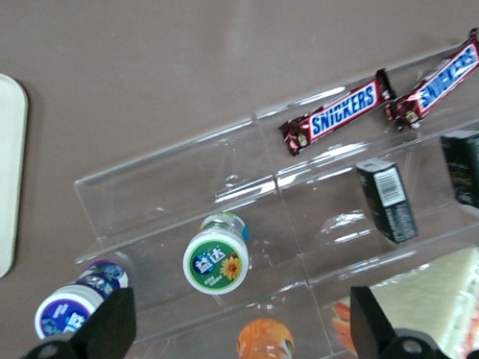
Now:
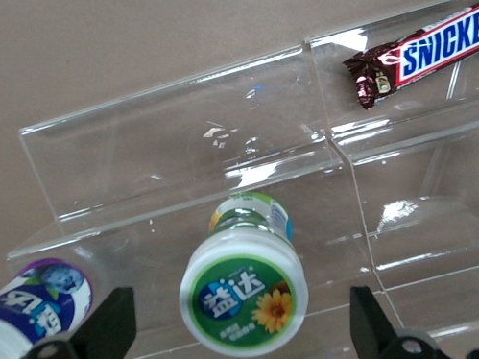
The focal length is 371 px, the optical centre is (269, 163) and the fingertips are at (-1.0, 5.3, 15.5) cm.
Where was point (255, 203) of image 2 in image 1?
[224, 217]
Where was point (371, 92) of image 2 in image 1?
[296, 145]
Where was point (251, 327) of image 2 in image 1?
[220, 277]
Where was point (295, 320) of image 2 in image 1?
[242, 272]
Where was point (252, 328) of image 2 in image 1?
[221, 278]
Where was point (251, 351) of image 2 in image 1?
[221, 290]
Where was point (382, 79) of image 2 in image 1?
[302, 137]
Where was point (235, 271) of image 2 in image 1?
[210, 248]
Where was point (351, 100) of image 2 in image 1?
[285, 151]
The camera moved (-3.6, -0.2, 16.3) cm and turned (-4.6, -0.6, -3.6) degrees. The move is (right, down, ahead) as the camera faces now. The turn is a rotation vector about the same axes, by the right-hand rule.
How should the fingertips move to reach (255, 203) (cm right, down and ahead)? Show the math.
Same point in image 1: (224, 217)
Lens distortion: small
With the camera's turn undone = (224, 217) rotated by (4.6, 0.6, 3.6) degrees = (226, 184)
Disparity in x = 226 - 255 = -29 px
Pixels from centre = 226 - 269 = -43 px
Depth = (focal length · move right - pixels from centre · move ahead) / disparity = (371 · (-3.6) - (-43) · 16.3) / (-29) = (-1335.6 - (-700.9)) / (-29) = -634.7 / (-29) = 21.9 cm
Right of the camera = (x - centre x) · depth / focal length = (255 - 269) · 21.9 / 371 = -0.8 cm
Down from the camera = (y - centre y) · depth / focal length = (203 - 163) · 21.9 / 371 = 2.4 cm
From the fingertips = (right, down, depth) - fingertips = (-0.8, 2.4, 21.9) - (-1.0, 5.3, 15.5) = (0.2, -2.9, 6.4) cm
Between the fingers? no
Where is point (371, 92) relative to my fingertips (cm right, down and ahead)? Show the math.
Same point in image 1: (296, 145)
Lens distortion: small
With the camera's turn undone = (296, 145) rotated by (4.6, 0.6, 3.6) degrees = (302, 117)
Disparity in x = 302 - 371 = -69 px
Pixels from centre = 302 - 269 = 33 px
Depth = (focal length · move right - pixels from centre · move ahead) / disparity = (371 · (-3.6) - 33 · 16.3) / (-69) = (-1335.6 - 537.9) / (-69) = -1873.5 / (-69) = 27.2 cm
Right of the camera = (x - centre x) · depth / focal length = (371 - 269) · 27.2 / 371 = 7.5 cm
Down from the camera = (y - centre y) · depth / focal length = (92 - 163) · 27.2 / 371 = -5.2 cm
From the fingertips = (right, down, depth) - fingertips = (7.5, -5.2, 27.2) - (-1.0, 5.3, 15.5) = (8.5, -10.5, 11.7) cm
Between the fingers? no
